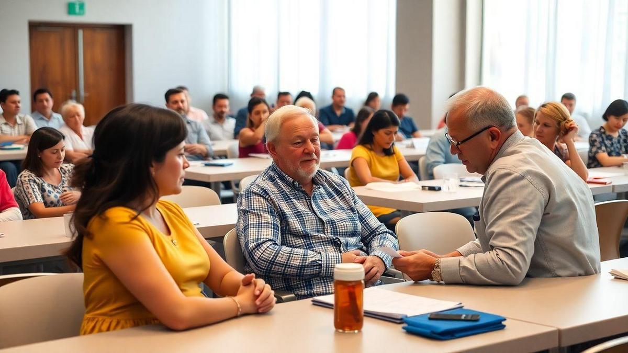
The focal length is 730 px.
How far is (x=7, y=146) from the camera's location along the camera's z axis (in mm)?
6980

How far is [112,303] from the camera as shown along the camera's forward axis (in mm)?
1953

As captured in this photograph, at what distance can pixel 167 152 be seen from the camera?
1978 millimetres

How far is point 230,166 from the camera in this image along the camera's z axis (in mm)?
5809

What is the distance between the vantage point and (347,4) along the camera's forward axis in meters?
12.2

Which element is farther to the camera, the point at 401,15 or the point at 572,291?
the point at 401,15

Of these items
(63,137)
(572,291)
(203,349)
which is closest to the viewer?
(203,349)

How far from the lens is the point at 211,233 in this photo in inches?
133

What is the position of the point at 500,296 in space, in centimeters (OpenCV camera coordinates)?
(54, 35, 214)

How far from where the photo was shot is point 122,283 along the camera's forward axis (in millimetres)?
1891

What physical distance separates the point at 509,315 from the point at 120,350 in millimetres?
1000

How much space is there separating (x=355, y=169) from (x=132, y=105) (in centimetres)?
313

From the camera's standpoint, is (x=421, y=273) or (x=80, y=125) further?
(x=80, y=125)

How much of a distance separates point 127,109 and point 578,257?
4.79 feet

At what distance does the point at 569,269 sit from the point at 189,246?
1204 millimetres

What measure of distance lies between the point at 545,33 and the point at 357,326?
8.86m

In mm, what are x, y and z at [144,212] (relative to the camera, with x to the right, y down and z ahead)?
(-470, 99, 2031)

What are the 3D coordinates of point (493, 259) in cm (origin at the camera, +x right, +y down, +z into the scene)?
(54, 25, 221)

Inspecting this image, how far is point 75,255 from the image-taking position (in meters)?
2.00

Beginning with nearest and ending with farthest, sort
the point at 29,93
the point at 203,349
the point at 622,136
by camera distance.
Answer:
the point at 203,349 → the point at 622,136 → the point at 29,93

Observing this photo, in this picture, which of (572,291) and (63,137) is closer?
(572,291)

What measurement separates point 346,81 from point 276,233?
9929 millimetres

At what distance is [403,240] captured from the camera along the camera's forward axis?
3.01 m
